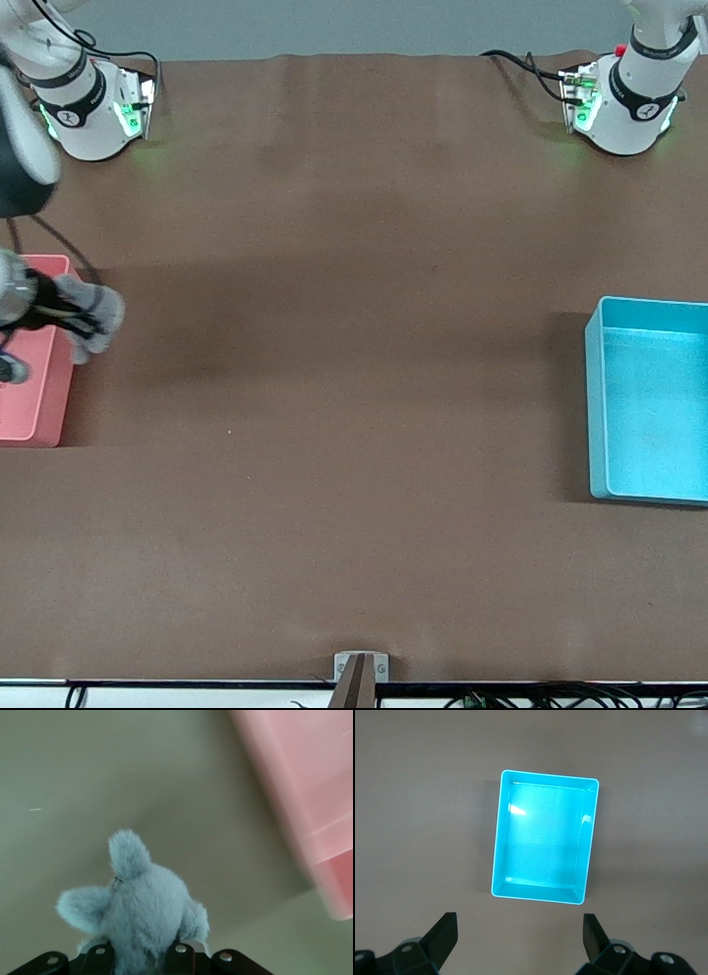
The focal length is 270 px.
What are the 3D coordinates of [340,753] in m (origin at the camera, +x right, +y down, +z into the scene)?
(0.203, -0.111, 0.331)

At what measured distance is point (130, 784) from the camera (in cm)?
34.1

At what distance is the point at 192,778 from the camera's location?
1.114 feet

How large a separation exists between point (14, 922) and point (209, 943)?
0.316 meters

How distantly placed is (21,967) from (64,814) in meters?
0.281

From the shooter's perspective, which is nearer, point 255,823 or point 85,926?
point 85,926

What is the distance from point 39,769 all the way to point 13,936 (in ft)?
0.924

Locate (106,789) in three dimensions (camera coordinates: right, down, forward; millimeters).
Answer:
(-93, -70, 344)

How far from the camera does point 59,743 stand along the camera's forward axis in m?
0.321

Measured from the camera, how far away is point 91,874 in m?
0.389

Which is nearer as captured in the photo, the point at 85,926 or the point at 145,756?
the point at 85,926

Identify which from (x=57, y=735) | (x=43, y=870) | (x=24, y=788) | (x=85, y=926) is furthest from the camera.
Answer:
(x=43, y=870)

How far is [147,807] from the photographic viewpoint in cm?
35.3

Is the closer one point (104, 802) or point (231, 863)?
point (104, 802)

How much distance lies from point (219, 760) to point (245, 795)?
0.057 m

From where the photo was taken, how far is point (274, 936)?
431 mm

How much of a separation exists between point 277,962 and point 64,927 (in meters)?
0.354

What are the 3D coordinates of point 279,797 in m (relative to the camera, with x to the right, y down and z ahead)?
(0.135, -0.059, 0.349)

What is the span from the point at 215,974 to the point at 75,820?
305 mm

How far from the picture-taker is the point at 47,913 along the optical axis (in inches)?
16.25

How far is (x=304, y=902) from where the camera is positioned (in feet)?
1.338

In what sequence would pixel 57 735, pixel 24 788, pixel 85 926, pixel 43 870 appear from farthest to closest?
pixel 43 870
pixel 24 788
pixel 57 735
pixel 85 926

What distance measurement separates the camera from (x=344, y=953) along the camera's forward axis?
1.459 feet
